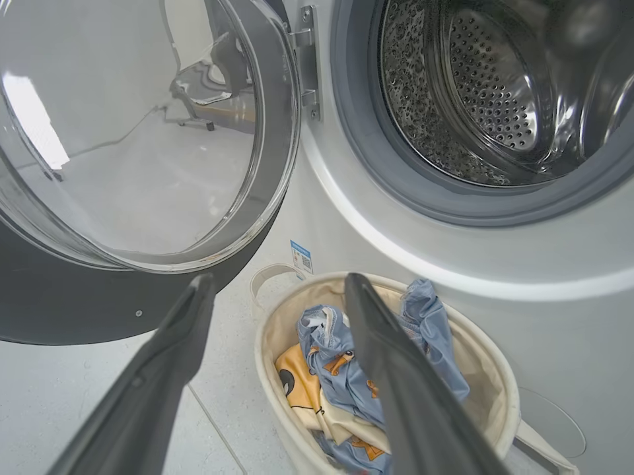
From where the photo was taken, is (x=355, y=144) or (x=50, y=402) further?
(x=50, y=402)

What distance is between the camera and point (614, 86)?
0.513 metres

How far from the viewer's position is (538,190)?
326 mm

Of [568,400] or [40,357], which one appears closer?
[568,400]

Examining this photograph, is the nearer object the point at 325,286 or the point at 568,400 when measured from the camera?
the point at 568,400

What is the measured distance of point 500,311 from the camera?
39.4 centimetres

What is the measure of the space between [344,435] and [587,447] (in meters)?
0.282

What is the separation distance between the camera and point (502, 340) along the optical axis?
411mm

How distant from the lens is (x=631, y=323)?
29.9cm

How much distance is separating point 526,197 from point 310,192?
0.314 m

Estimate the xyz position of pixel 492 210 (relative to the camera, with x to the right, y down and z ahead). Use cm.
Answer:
(18.6, -2.9, 36.8)

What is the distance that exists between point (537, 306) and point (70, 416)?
76.9 centimetres

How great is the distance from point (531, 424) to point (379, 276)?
0.265 metres

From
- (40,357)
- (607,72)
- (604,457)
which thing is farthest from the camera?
(40,357)

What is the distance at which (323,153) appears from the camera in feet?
1.715

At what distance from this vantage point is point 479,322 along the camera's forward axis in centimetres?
42.6

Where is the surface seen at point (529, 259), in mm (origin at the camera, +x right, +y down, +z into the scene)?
(222, 23, 363)

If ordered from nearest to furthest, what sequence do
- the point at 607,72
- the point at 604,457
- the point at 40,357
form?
1. the point at 604,457
2. the point at 607,72
3. the point at 40,357

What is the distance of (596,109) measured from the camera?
551mm

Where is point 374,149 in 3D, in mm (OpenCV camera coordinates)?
(80, -125, 471)

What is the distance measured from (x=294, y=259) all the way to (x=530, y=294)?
444 millimetres

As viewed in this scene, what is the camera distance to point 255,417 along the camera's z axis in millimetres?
540

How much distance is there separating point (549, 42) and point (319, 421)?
681 mm
